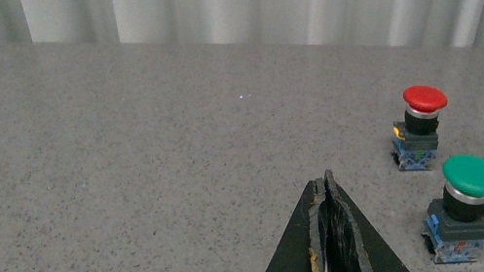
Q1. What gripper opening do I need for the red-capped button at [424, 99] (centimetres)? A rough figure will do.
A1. About 4 cm across.

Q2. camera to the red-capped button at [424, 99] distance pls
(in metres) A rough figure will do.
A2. Roughly 0.34 m from the viewpoint.

